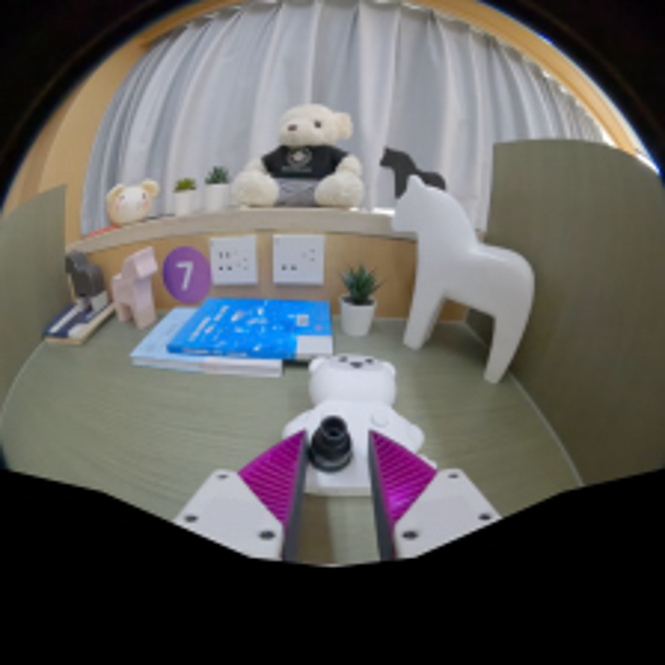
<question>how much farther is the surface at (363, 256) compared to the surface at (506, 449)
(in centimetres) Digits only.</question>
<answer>20.8</answer>
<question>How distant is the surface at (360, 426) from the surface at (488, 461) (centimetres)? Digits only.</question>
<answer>15.3</answer>
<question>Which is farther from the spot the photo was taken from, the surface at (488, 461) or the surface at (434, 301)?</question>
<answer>surface at (434, 301)</answer>
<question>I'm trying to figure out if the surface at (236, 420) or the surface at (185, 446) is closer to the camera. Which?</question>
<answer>surface at (185, 446)</answer>
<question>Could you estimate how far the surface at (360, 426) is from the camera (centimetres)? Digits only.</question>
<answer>21.1</answer>
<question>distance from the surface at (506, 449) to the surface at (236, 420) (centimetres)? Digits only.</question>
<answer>30.5</answer>
